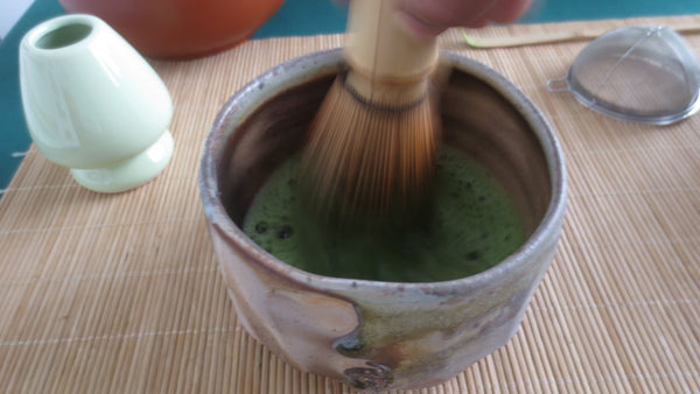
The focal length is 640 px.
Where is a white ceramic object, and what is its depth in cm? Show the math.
Position in the image: (95, 103)
Opposite edges: (41, 23), (146, 180)
Apparent size = √((146 - 41)² + (180 - 23)²) = 189 px
Real size ≈ 7.5 cm
Distance = focal length × real size / apparent size = 640 × 7.5 / 189 = 25.4 cm
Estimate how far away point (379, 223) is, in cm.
23.1
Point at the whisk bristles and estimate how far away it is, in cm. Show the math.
Position in the image: (370, 154)
Opposite edges: (306, 182), (439, 125)
Apparent size = √((439 - 306)² + (182 - 125)²) = 145 px
Real size ≈ 4.9 cm
Distance = focal length × real size / apparent size = 640 × 4.9 / 145 = 21.6 cm
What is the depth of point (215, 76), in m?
0.335
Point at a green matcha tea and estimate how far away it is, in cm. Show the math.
Position in the image: (403, 247)
Opposite edges: (246, 233), (522, 226)
Apparent size = √((522 - 246)² + (233 - 226)²) = 276 px
Real size ≈ 10.1 cm
Distance = focal length × real size / apparent size = 640 × 10.1 / 276 = 23.4 cm
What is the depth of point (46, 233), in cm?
26.3
